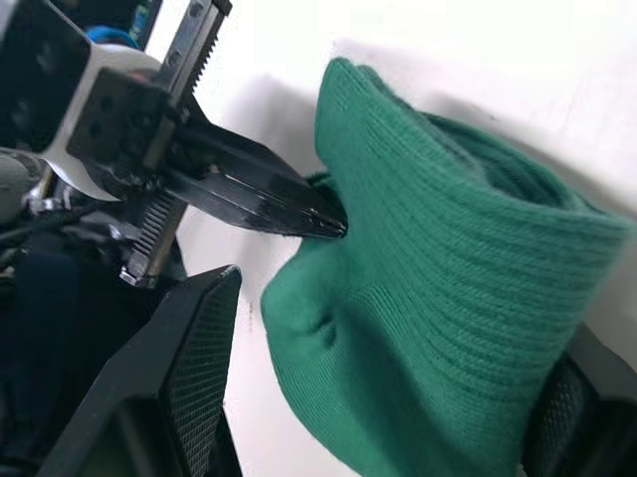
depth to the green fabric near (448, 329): 2.6in
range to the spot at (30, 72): 4.4in
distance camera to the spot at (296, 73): 8.6in
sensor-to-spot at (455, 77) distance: 5.2in
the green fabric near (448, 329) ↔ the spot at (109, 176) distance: 5.2in
